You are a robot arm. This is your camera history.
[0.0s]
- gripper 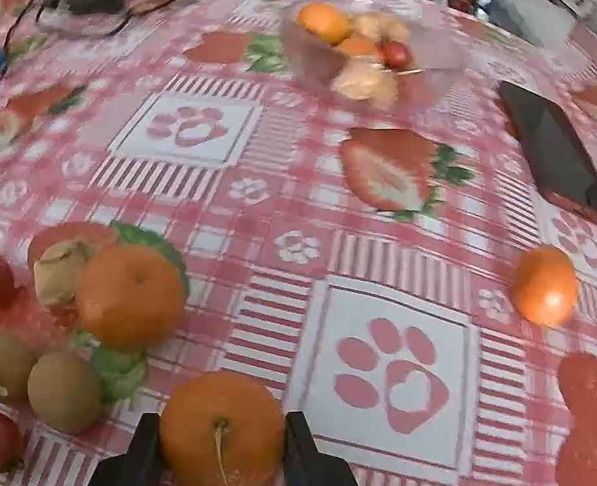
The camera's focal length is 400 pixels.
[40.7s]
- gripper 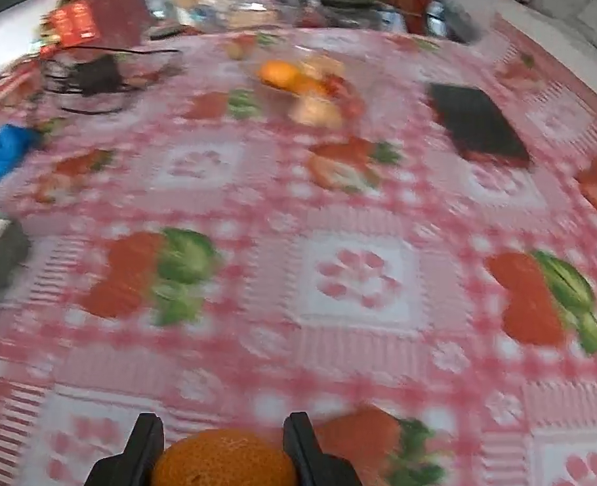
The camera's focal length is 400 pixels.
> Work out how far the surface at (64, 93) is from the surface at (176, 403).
507 mm
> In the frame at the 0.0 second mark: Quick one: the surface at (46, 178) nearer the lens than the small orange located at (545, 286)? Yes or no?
No
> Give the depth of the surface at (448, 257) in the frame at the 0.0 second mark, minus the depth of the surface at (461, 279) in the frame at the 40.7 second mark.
-47 mm
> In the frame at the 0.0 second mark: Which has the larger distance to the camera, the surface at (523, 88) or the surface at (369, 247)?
The surface at (523, 88)
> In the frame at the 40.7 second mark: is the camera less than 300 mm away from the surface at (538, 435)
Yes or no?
Yes
